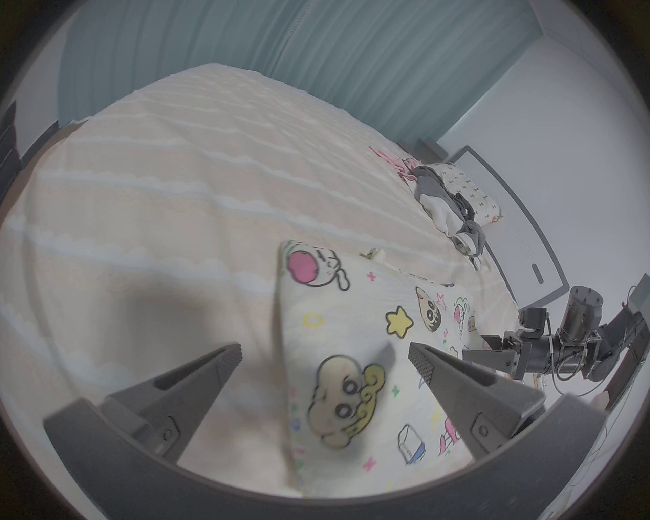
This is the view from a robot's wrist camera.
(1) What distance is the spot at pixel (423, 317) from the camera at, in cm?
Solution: 13.0 centimetres
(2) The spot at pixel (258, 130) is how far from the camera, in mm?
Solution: 247 millimetres
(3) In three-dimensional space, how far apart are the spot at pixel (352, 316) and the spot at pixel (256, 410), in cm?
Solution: 8.2 centimetres
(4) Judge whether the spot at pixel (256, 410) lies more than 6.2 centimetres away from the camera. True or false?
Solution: True
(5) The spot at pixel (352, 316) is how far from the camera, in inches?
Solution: 4.1 inches
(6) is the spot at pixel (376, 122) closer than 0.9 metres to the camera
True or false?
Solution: False
